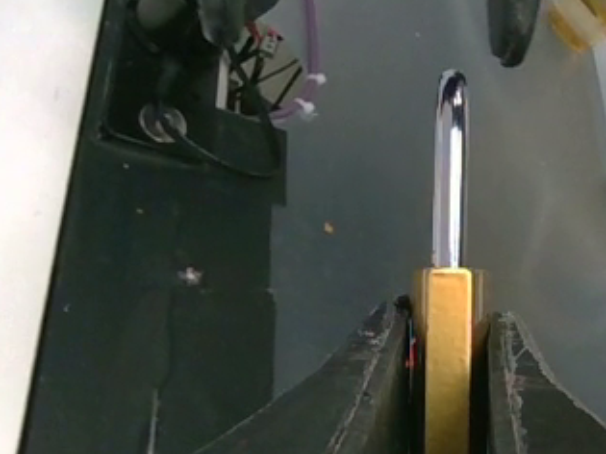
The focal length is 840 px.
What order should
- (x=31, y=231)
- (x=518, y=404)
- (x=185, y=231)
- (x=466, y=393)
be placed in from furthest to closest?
(x=185, y=231), (x=31, y=231), (x=466, y=393), (x=518, y=404)

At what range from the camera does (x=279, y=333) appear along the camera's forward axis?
543 millimetres

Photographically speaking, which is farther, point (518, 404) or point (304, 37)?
point (304, 37)

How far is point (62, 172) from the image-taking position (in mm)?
527

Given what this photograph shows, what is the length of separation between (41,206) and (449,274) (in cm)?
42.2

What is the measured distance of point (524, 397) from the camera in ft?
0.313

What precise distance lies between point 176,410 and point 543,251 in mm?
359

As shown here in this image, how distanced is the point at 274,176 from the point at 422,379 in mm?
481

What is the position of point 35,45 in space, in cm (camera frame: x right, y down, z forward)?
(-16.1, -11.3, 55.9)

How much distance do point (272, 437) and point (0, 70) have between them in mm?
496

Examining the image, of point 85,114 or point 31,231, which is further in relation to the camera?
point 85,114

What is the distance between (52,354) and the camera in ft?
1.551

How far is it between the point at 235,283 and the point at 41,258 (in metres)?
0.112

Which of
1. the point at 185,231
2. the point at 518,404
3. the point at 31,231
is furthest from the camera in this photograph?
the point at 185,231

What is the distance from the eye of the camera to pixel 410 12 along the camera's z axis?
76.3 cm

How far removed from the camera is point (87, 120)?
551 millimetres

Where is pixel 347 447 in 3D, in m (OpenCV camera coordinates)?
(0.005, 0.022, 0.085)

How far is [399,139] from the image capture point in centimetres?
67.9

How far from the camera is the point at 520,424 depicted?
8.8 cm

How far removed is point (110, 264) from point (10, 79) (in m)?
0.128

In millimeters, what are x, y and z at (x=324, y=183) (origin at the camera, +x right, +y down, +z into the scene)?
(18, -32, 620)

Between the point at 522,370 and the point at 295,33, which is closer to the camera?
the point at 522,370

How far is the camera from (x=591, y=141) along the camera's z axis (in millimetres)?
814
